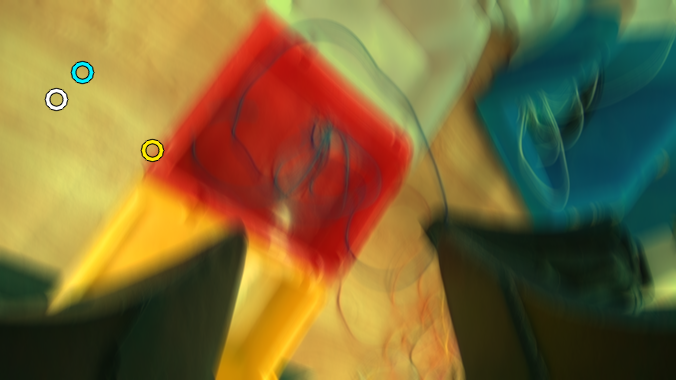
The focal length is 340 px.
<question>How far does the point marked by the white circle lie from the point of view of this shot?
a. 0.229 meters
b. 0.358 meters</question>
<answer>a.</answer>
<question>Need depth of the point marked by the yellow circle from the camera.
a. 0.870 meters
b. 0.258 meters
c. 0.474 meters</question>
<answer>b.</answer>
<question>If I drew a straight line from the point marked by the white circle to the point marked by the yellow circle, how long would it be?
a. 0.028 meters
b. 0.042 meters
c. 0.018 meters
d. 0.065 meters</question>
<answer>d.</answer>
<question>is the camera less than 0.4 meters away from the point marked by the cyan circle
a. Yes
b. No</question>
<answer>a.</answer>
